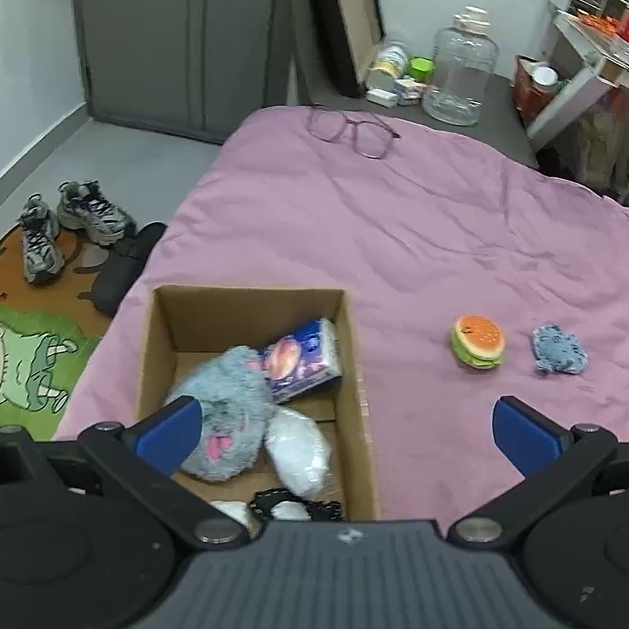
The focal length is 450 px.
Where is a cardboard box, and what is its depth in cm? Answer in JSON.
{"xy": [161, 337], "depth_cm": 33.7}
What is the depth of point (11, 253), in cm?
95.4
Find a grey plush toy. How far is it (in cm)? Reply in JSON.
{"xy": [227, 409], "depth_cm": 30.5}
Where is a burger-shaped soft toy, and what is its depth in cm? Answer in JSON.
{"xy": [477, 341], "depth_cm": 41.9}
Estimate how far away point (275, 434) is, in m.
0.31
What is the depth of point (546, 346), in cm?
44.1
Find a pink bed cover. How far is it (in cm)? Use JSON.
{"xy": [413, 229], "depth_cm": 54.2}
